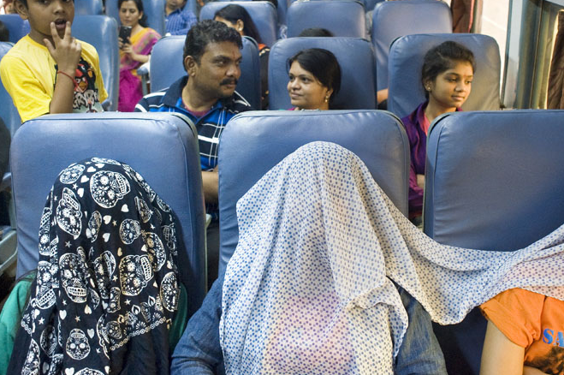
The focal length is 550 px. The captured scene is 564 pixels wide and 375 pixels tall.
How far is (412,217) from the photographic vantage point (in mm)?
2224

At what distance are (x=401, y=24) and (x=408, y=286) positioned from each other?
296 centimetres

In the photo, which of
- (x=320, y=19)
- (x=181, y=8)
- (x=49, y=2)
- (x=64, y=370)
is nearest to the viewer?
(x=64, y=370)

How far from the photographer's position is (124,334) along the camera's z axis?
141cm

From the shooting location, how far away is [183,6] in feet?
18.8

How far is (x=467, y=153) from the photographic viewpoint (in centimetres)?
151

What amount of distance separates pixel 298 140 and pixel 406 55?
1.52 metres

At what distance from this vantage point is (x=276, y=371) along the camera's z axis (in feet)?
4.53

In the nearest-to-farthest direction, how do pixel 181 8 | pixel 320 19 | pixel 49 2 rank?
1. pixel 49 2
2. pixel 320 19
3. pixel 181 8

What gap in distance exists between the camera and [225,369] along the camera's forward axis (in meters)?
1.43

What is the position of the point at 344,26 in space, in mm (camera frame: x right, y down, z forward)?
(488, -1252, 4200)

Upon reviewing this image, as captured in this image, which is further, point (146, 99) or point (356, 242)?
point (146, 99)

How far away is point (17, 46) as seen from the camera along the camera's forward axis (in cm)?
228

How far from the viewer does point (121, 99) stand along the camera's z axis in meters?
4.06

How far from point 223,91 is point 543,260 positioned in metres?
1.48

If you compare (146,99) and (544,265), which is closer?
(544,265)

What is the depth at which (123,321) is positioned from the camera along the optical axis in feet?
4.64

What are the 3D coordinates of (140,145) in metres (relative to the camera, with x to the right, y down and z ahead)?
(-0.40, -0.12, 1.60)

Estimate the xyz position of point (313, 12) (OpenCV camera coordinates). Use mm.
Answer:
(246, -1361, 4195)

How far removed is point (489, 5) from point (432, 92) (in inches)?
110

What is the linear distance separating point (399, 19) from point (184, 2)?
2697 mm

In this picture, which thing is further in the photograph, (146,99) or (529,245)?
(146,99)

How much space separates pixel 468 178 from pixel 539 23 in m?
2.16
